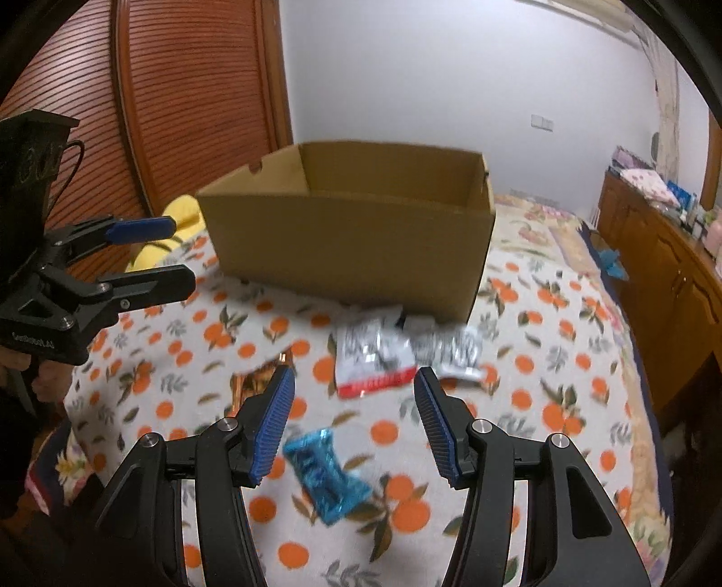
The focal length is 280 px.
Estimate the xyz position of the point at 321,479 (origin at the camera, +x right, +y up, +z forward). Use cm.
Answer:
(-2.1, -11.5, 15.0)

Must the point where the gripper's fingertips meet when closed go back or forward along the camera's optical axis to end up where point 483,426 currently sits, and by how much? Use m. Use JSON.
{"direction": "back", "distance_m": 0.056}

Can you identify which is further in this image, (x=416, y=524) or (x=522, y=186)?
(x=522, y=186)

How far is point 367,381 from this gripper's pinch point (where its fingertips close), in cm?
9.2

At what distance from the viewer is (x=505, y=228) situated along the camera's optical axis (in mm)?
971

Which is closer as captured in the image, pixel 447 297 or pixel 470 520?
pixel 470 520

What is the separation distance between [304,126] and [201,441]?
7.923ft

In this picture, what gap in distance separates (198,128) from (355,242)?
94.6 cm

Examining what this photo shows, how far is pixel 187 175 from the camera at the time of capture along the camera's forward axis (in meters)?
0.779

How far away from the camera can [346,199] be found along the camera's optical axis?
0.668ft

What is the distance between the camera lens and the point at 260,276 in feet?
1.041

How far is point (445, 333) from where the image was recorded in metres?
0.233

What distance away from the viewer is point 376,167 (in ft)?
1.315

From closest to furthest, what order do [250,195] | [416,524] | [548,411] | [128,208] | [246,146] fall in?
[416,524], [548,411], [250,195], [128,208], [246,146]

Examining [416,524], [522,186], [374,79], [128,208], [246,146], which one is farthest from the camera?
[522,186]

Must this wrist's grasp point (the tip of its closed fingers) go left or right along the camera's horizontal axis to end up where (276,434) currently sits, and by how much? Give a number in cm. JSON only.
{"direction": "left", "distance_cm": 2.8}

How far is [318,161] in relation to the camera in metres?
0.429

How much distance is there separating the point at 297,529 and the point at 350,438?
80mm

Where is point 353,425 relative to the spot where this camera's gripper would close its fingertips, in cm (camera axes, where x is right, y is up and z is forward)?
(-0.1, -5.8, 6.4)

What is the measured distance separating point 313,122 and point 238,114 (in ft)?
4.004

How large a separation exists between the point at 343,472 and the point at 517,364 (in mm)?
177

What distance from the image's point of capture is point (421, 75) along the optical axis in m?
1.403

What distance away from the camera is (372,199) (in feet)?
0.647

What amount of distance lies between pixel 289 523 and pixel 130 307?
0.163m

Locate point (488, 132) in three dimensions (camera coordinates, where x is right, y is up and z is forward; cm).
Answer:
(94.5, 116.1, 151.7)

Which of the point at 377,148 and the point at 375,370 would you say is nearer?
the point at 375,370

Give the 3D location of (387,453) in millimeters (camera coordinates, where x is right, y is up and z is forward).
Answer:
(24, -109, 175)
